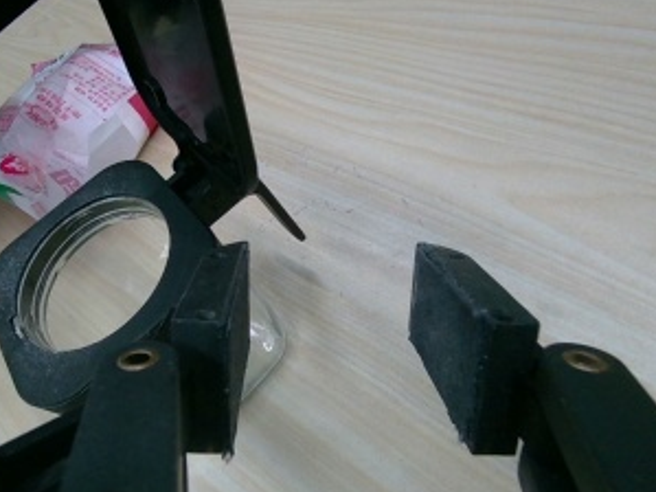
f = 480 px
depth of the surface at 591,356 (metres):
0.073
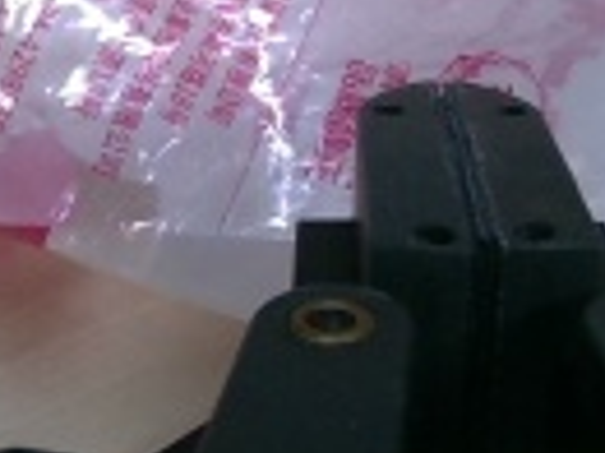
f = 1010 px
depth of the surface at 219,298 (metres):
0.130
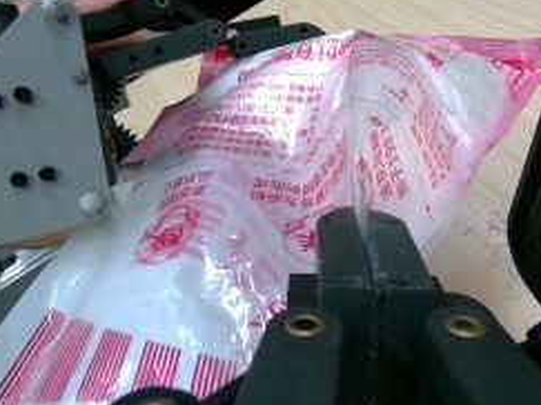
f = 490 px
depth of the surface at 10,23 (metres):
0.138
